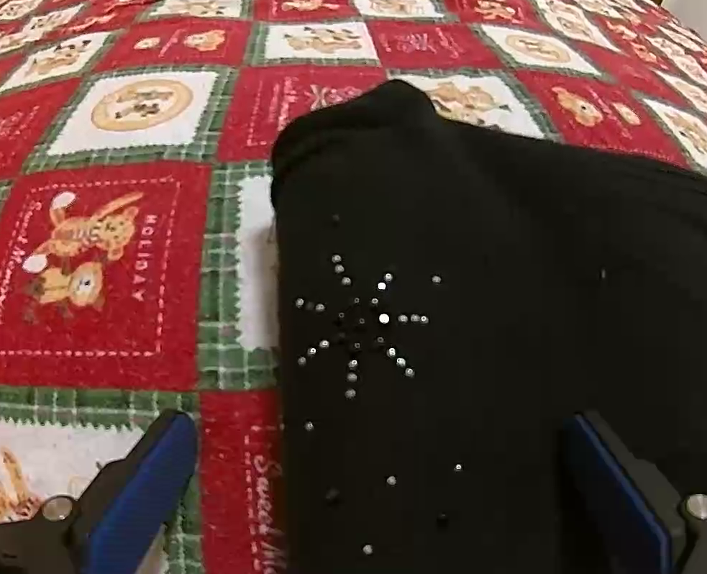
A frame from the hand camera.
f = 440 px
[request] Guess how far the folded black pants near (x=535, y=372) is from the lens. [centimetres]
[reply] 10.2 centimetres
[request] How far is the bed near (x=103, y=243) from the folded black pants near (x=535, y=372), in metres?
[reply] 0.145 metres
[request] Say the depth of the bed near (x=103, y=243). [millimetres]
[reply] 140 millimetres
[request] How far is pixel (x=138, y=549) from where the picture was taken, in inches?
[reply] 2.8 inches
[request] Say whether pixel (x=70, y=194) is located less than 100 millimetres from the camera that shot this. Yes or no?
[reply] no
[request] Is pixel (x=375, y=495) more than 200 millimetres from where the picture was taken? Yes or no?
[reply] no
